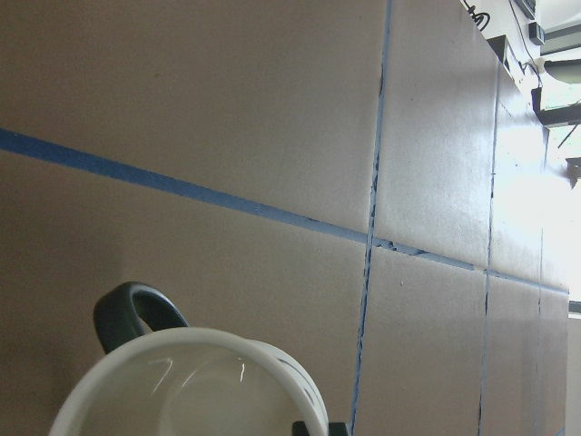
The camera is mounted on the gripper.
Which of point (279, 379) and point (182, 312) is at the greater distance from the camera?
=> Ranking point (279, 379) and point (182, 312) by depth, the farther comes out as point (182, 312).
I want to know how far point (286, 376) is from the camera. In centimeters, please. Roughly is fine.
=> In camera coordinates, point (286, 376) has a depth of 18 cm.
Which would the camera see as farther away: point (406, 389) or point (330, 46)?
=> Of point (406, 389) and point (330, 46), the camera is farther from point (406, 389).
Depth estimate for point (362, 183), please. In centimeters, please. Roughly is fine.
=> The camera is separated from point (362, 183) by 44 cm.
